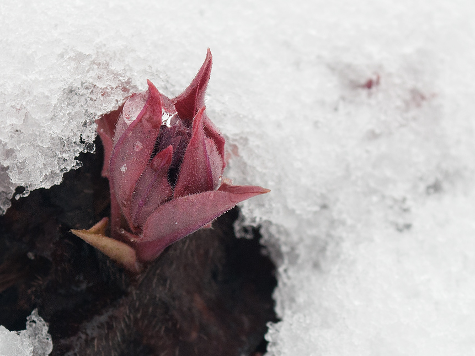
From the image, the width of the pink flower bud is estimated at 1.9 cm.
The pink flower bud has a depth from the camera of 7.7 cm.
